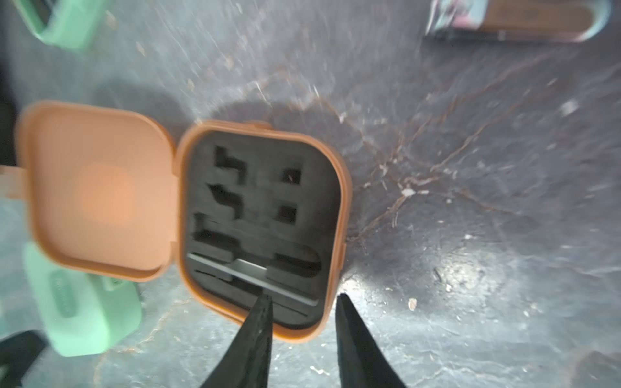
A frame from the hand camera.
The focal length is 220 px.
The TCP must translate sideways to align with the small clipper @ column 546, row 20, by 8.9cm right.
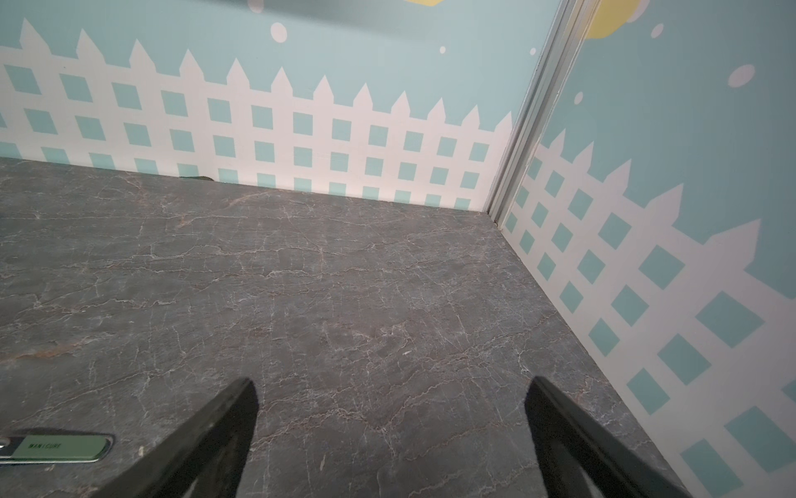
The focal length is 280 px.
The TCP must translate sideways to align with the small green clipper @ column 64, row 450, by 18.9cm left.
